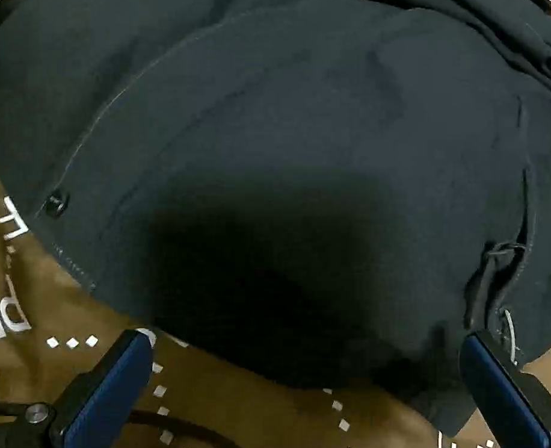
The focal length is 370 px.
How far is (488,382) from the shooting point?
0.270 ft

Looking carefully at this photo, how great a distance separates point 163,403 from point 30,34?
18.7 centimetres

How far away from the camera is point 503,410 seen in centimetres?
7.2

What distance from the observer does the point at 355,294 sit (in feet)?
0.457

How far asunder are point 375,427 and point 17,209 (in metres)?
0.185

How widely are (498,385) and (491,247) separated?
0.289ft

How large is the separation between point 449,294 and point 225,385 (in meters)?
0.099

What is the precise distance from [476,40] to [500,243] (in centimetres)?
19.2

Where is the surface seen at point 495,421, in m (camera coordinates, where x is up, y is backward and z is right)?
(-0.053, -0.075, 0.058)

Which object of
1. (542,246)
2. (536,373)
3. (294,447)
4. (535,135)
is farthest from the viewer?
(535,135)

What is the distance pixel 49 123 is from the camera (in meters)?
0.139

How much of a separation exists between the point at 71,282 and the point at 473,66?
0.880 feet

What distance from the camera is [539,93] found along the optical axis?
0.232 m

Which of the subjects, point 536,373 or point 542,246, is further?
point 536,373

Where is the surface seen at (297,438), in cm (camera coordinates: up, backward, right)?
(-8.2, -12.5, 0.7)

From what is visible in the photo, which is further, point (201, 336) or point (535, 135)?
point (535, 135)

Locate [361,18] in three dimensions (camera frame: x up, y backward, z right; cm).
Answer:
(13.5, -21.2, 5.4)

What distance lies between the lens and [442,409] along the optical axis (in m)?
0.145

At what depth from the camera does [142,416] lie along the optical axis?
11.1 centimetres

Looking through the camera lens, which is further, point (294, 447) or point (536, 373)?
point (536, 373)

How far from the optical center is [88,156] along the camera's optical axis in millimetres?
138

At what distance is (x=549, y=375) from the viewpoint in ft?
0.579

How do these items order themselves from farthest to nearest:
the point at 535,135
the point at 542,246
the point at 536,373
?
the point at 535,135 → the point at 536,373 → the point at 542,246
